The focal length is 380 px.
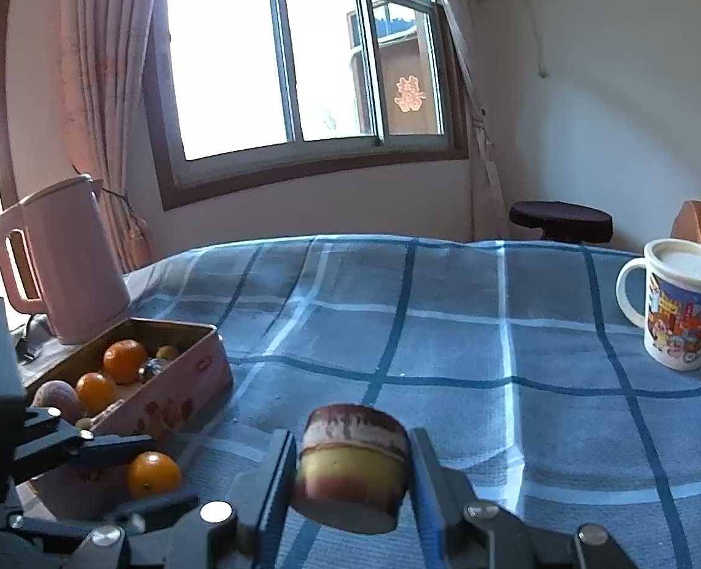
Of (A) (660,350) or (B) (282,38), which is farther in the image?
(B) (282,38)

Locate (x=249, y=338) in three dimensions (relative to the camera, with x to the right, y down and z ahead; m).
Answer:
(-0.105, 0.055, 0.379)

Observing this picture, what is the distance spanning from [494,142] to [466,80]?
1.785ft

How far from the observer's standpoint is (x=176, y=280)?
1.694 feet

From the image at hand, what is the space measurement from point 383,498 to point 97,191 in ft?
1.870

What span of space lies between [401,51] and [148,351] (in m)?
2.266

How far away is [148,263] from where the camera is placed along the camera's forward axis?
105.2 centimetres

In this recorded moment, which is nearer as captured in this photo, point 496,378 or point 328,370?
point 496,378

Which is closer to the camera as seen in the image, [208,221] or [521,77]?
[208,221]

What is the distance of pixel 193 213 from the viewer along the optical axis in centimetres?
125.5

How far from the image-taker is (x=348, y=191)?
5.644ft

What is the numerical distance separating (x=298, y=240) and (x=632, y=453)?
442mm

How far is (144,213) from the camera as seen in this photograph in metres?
1.122

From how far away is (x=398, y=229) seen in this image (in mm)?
1994

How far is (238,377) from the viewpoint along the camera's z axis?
1.010 ft

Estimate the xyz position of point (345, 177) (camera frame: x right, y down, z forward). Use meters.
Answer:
(-0.022, -0.496, 1.694)

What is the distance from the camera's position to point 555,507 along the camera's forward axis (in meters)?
0.151

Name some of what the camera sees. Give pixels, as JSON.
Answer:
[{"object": "mug", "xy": [677, 311]}]
